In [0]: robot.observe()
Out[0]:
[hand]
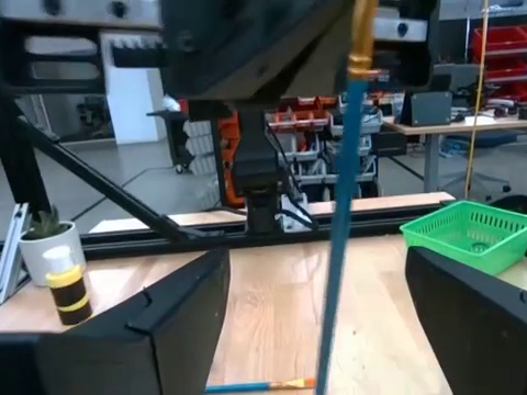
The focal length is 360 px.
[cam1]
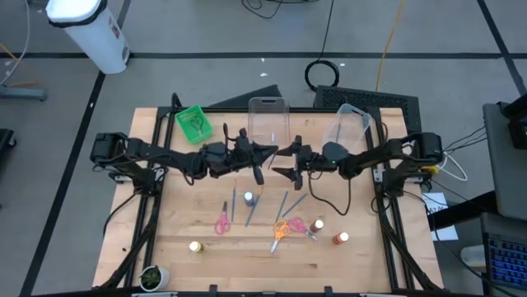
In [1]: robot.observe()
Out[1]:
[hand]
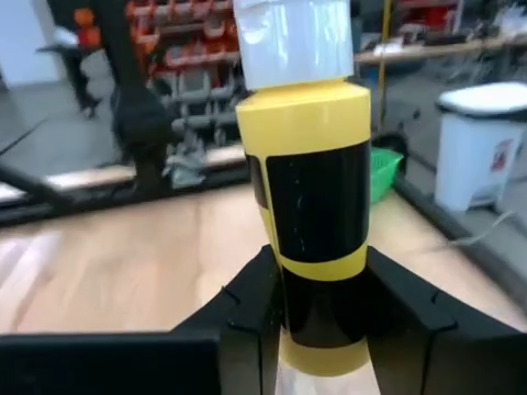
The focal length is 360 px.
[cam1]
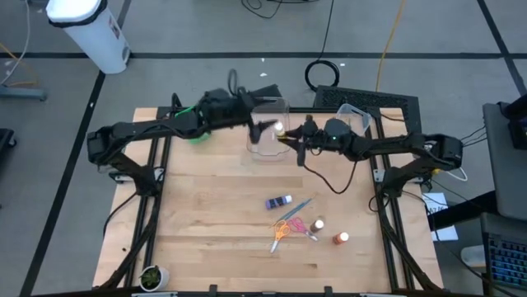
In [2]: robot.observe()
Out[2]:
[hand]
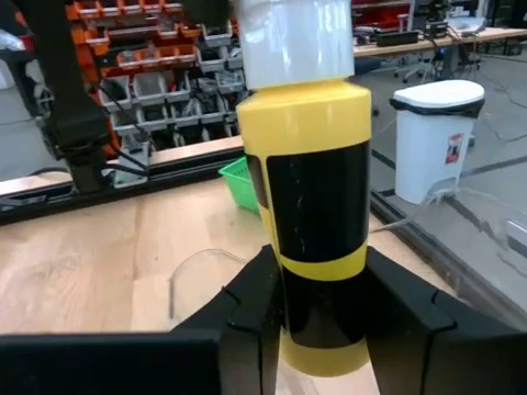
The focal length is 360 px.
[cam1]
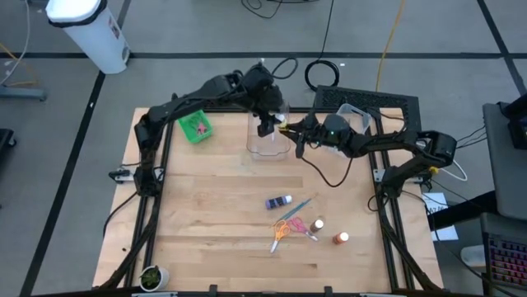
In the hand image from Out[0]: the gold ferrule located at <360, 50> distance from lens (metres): 0.08
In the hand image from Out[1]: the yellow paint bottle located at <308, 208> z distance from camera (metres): 0.08
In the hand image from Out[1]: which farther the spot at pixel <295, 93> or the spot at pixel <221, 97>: spot at pixel <221, 97>
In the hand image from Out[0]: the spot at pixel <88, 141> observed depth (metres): 5.52
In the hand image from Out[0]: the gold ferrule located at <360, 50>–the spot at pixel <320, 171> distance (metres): 2.12
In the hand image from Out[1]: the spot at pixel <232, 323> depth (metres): 0.06
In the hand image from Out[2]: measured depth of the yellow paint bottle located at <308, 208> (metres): 0.08
